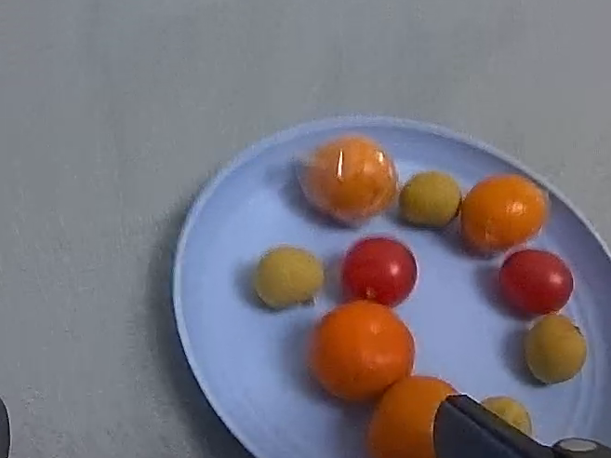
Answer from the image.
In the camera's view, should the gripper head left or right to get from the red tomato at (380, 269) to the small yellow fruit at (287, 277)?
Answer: left
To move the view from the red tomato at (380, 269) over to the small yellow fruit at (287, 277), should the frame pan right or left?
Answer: left
